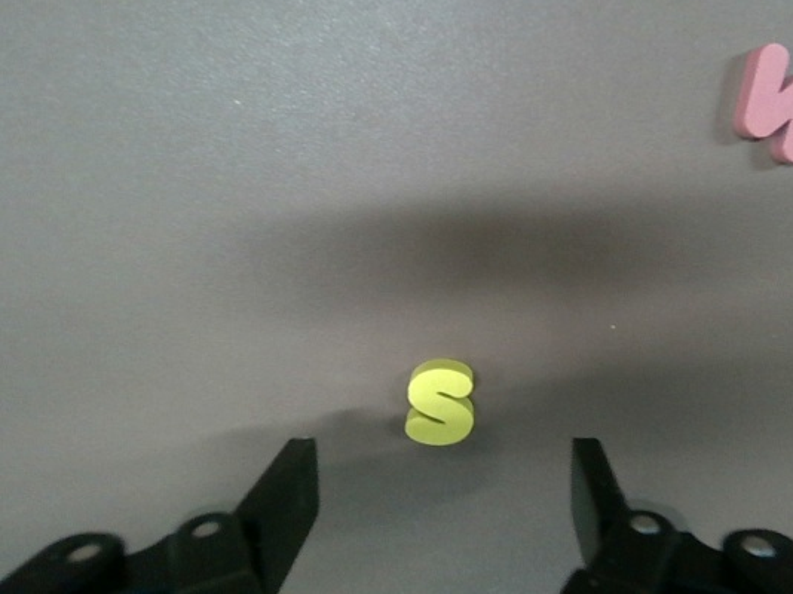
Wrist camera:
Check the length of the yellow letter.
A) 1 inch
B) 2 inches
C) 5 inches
A
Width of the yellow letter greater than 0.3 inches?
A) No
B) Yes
B
